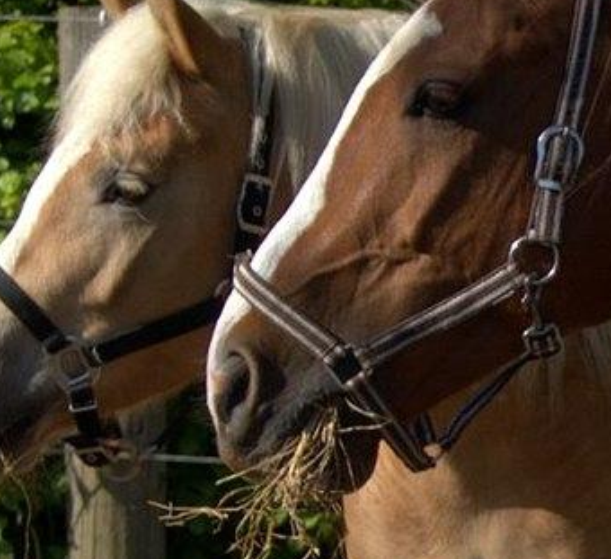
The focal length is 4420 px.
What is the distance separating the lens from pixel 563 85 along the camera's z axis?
5244mm

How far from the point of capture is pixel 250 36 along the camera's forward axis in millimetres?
7650

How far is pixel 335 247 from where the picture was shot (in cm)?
531

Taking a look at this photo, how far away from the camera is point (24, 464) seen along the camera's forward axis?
24.7 feet

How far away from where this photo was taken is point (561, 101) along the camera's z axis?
524 cm

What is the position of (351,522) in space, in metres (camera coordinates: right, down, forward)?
(0.08, 0.43, 7.79)

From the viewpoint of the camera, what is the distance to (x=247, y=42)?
25.0 ft

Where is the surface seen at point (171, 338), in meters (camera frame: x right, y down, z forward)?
(-0.23, 0.10, 7.43)

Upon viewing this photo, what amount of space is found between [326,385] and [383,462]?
226 centimetres

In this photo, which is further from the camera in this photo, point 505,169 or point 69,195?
point 69,195

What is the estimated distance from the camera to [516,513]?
7.40 m

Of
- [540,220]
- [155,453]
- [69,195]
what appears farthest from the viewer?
[155,453]

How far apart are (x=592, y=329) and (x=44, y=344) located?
93cm

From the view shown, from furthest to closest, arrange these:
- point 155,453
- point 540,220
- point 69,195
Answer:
point 155,453, point 69,195, point 540,220

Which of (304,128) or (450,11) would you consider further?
(304,128)

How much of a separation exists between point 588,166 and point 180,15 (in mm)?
2247

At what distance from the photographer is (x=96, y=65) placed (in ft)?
24.9

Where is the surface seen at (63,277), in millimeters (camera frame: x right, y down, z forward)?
(-400, -3, 7325)

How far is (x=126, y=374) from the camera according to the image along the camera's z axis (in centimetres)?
746

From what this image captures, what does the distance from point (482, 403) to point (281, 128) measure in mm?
1234

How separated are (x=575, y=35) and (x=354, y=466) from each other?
68 cm

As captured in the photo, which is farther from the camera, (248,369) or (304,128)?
(304,128)

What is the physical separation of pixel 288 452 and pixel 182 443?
21.1ft
